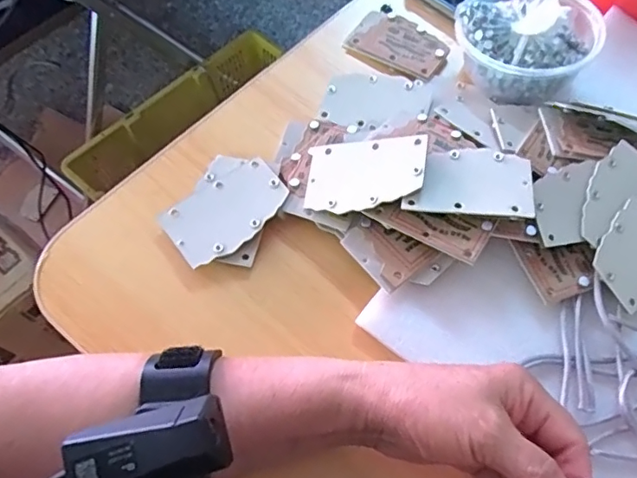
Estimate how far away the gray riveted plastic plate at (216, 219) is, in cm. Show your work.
Endpoints: (179, 251), (271, 168)
Real size: about 8.8 cm
Size in pixels = sqrt((271 - 179)^2 + (251 - 168)^2) = 124 px
Focal length: about 530 px
Distance = focal length * real size / size in pixels = 530 * 8.8 / 124 = 37.6 cm
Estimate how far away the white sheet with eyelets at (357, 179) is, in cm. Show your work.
Endpoints: (306, 183), (424, 170)
Real size: about 8.2 cm
Size in pixels = sqrt((424 - 306)^2 + (183 - 170)^2) = 119 px
Distance = focal length * real size / size in pixels = 530 * 8.2 / 119 = 36.5 cm
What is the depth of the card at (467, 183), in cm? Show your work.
Endpoints: (401, 201), (534, 209)
Real size: about 9.0 cm
Size in pixels = sqrt((534 - 401)^2 + (209 - 201)^2) = 133 px
Distance = focal length * real size / size in pixels = 530 * 9.0 / 133 = 35.9 cm
